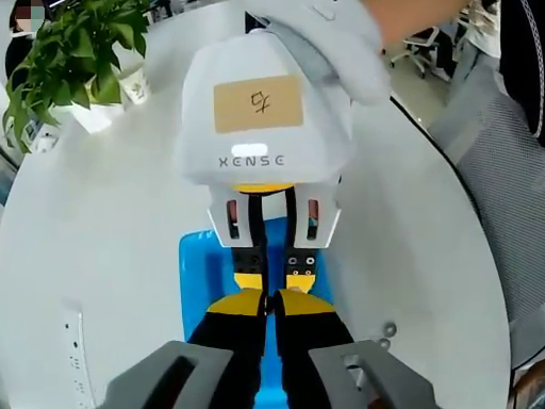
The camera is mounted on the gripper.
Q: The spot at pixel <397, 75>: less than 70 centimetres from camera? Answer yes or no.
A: no
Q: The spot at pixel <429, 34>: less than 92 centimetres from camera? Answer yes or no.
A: no
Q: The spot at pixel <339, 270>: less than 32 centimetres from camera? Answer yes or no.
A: yes
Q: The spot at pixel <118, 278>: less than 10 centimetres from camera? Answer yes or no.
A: no
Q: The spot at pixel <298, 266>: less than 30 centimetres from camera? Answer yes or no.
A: yes
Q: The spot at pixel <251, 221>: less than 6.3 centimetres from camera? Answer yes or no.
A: no
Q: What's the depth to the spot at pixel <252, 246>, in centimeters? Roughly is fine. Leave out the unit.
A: 15
